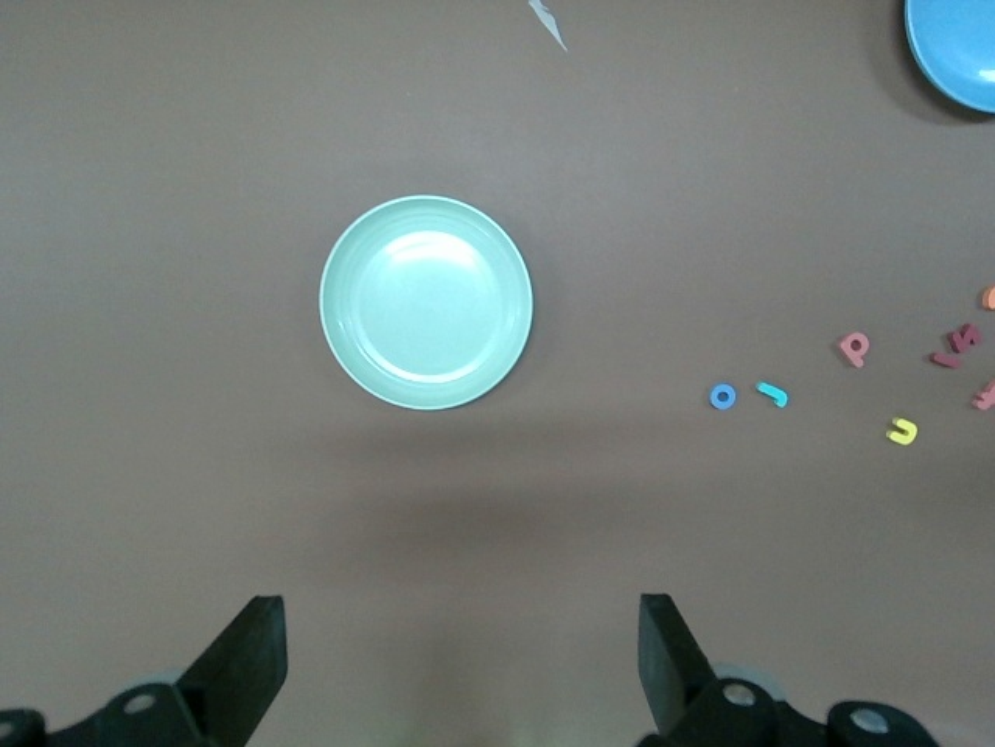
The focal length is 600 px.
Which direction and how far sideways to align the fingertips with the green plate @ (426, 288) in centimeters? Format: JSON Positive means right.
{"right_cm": -6.3}

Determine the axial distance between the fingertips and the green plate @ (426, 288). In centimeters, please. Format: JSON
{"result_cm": 42.3}

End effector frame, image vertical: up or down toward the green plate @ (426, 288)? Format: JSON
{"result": "up"}

